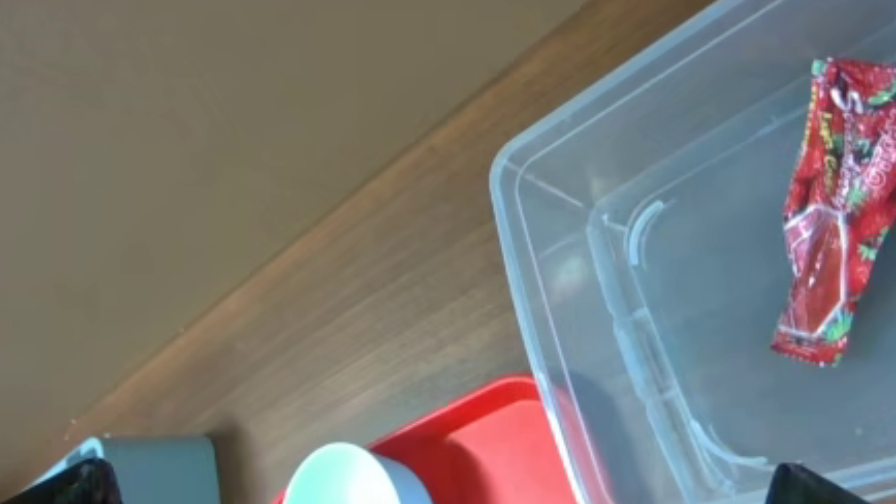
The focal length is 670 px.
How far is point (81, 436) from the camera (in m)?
0.811
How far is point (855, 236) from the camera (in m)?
0.293
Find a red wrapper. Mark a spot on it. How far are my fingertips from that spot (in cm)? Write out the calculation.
Where the fingertips would meet: at (440, 494), depth ≈ 9.5 cm
Red wrapper: at (872, 98), depth ≈ 29.5 cm
Forward = object depth − fingertip depth = 29.5 − 9.5 = 20.0 cm
Right of the fingertips ≈ 19.1 cm
Down from the fingertips ≈ -10.1 cm
Distance = √(forward² + right² + down²) = √(20.0² + 19.1² + (-10.1)²) = 29.4 cm
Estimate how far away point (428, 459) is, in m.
0.444
